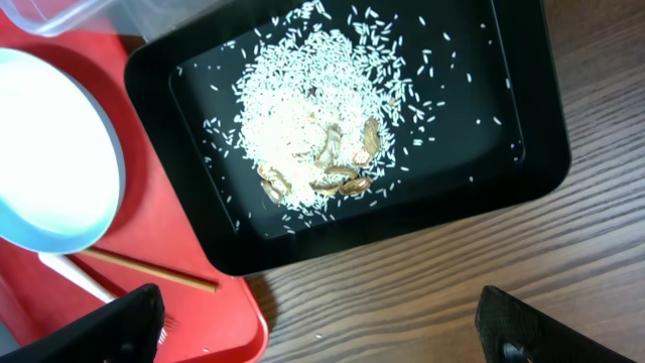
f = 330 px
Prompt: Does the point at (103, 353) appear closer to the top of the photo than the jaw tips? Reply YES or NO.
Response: NO.

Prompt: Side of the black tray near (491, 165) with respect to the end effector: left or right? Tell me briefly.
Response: Right, no doubt.

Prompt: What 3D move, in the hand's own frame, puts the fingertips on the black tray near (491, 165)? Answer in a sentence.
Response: Move the gripper 5.1 in right, 0.9 in down and 6.3 in forward.

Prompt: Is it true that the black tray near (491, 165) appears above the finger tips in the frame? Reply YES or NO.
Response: YES.

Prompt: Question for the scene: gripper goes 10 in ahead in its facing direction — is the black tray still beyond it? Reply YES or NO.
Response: NO.

